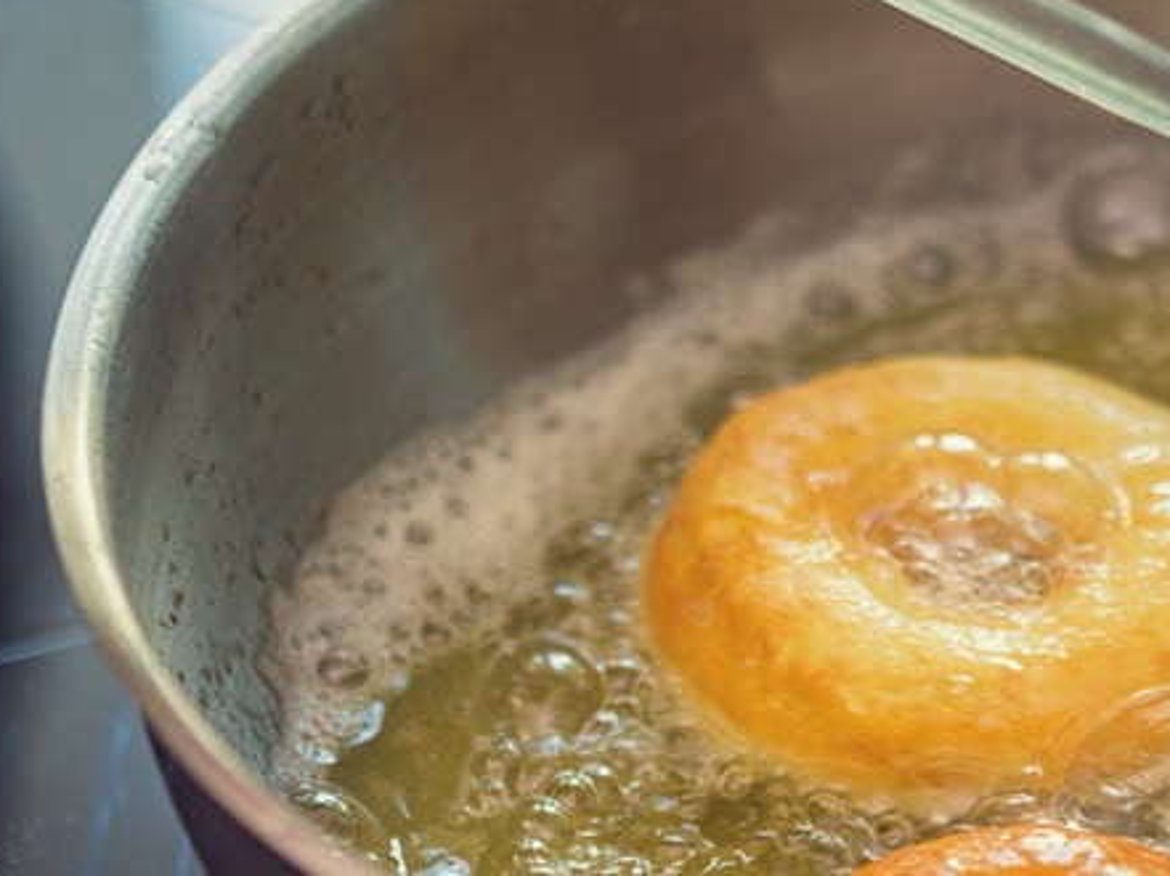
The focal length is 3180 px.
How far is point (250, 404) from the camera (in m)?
0.42
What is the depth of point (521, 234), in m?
0.47
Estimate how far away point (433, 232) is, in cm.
45.5
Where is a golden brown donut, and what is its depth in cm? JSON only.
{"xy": [956, 569], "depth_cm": 42.2}
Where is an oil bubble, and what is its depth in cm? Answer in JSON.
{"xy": [545, 688], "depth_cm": 41.7}
